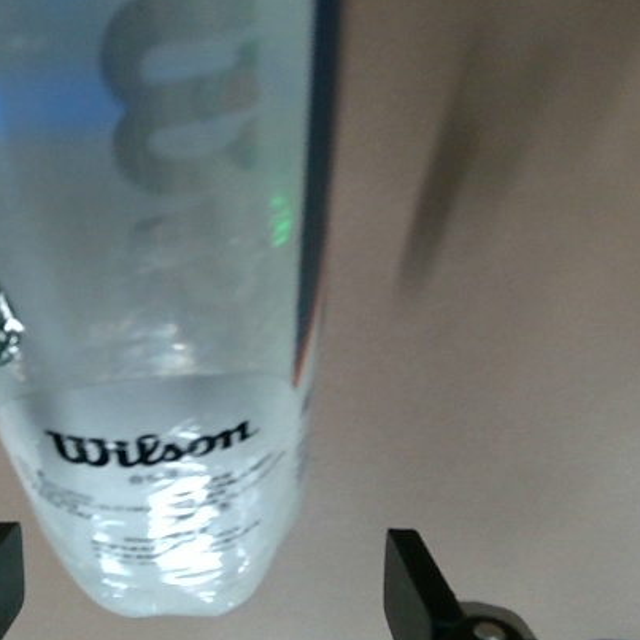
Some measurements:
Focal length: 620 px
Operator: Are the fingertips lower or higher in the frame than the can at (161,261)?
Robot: Lower.
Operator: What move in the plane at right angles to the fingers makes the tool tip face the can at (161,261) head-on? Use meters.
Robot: Left 0.00 metres and up 0.08 metres.
